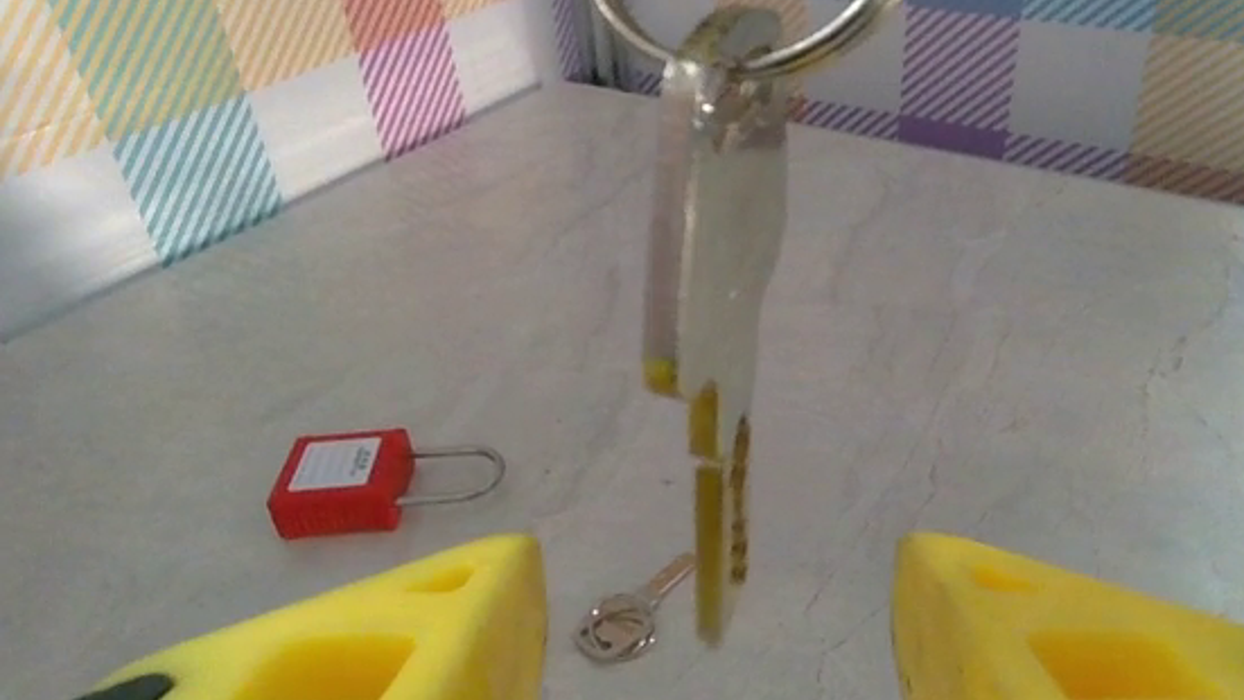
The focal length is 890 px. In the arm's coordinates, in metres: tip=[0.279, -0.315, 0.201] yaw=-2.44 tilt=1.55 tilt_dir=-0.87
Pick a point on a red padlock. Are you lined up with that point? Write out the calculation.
Red padlock: pixel (342, 484)
Going straight down, the gripper lands at: (717, 586)
Error right in the picture ≈ -0.148 m
Error up in the picture ≈ 0.193 m
Picture right, in the arm's axes = (cos(yaw), sin(yaw)) = (cos(-2.44), sin(-2.44)) = (-0.764, -0.645)
Picture up, in the arm's axes = (-sin(yaw), cos(yaw)) = (0.645, -0.764)
Move = error right * picture right + error up * picture up = -0.148 * (-0.764, -0.645) + 0.193 * (0.645, -0.764) = (0.238, -0.052) m
Target = tip + move = (0.279, -0.315) + (0.238, -0.052) = (0.517, -0.367) m
Distance to move = sqrt(0.238^2 + (-0.052)^2) = 0.244 m
Lined up (within 0.02 m)? 0.244 >= 0.02, so no
